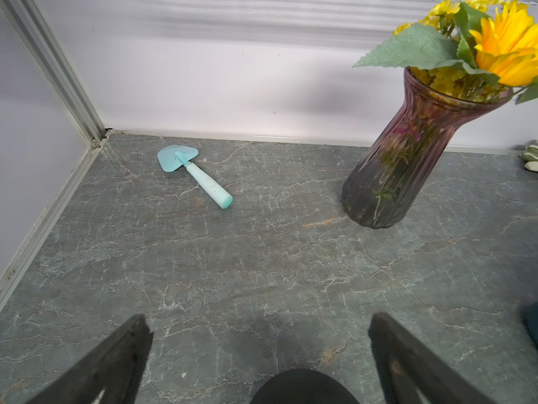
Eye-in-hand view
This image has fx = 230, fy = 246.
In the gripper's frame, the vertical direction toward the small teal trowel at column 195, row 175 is down.
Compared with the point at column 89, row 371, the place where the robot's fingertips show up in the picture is higher.
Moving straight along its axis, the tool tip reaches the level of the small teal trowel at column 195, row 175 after 31 cm.
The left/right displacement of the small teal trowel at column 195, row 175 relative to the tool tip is 10 cm left.
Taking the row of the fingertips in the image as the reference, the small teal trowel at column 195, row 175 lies above it.
